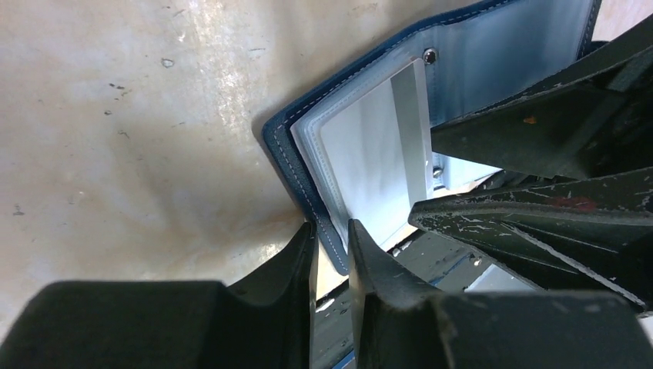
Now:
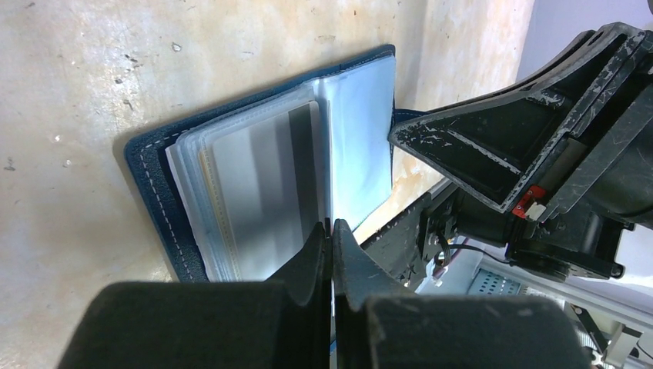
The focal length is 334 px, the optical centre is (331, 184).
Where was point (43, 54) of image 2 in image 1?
[22, 102]
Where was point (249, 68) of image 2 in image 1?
[261, 66]
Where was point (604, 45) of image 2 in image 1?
out of view
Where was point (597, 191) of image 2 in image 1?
out of view
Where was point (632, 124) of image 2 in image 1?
out of view
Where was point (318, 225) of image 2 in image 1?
moved
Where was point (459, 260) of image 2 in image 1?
hidden
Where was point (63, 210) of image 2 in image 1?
[80, 240]
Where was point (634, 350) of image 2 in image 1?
out of view
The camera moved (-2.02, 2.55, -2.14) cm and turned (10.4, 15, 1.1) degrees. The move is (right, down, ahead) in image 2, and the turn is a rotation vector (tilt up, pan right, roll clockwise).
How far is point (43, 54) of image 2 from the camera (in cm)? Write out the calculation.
Same point in image 1: (22, 102)
Lens distortion: small
With the camera's turn undone = (22, 102) rotated by (-10.4, -15, -1.1) degrees = (-183, 155)
Parallax in x = -183 - 43 = -226 px
Pixels from centre = -183 - 331 = -514 px
Depth = (focal length * move right - pixels from centre * move ahead) / parallax = (334 * (-2.02) - (-514) * (-2.14)) / (-226) = (-674.68 - 1099.96) / (-226) = -1774.64 / (-226) = 7.9 cm
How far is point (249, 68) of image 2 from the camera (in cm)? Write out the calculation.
Same point in image 1: (261, 66)
Lens distortion: small
With the camera's turn undone = (261, 66) rotated by (-10.4, -15, -1.1) degrees = (166, 126)
Parallax in x = 166 - 249 = -83 px
Pixels from centre = 166 - 331 = -165 px
Depth = (focal length * move right - pixels from centre * move ahead) / parallax = (334 * (-2.02) - (-165) * (-2.14)) / (-83) = (-674.68 - 353.1) / (-83) = -1027.78 / (-83) = 12.4 cm
